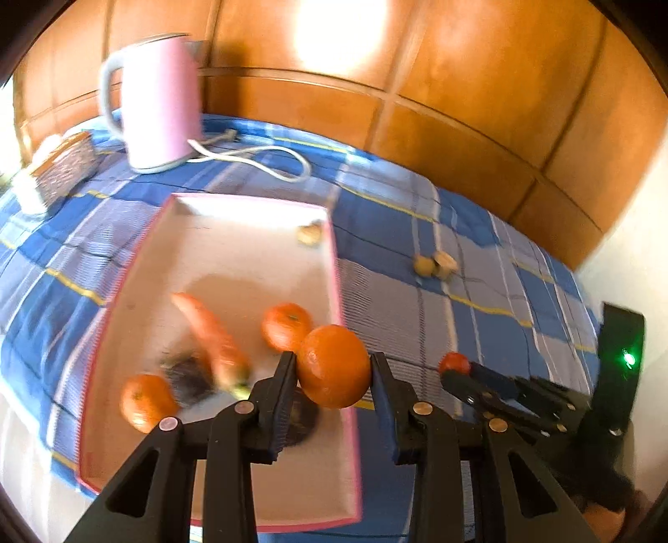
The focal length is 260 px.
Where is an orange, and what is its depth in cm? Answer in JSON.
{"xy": [332, 359], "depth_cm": 10.6}
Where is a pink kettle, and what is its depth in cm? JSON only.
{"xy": [161, 106], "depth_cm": 24.6}
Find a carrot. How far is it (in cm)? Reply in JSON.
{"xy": [230, 370], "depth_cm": 14.7}
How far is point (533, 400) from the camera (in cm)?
14.6
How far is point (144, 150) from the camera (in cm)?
28.5
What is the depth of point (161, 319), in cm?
18.3
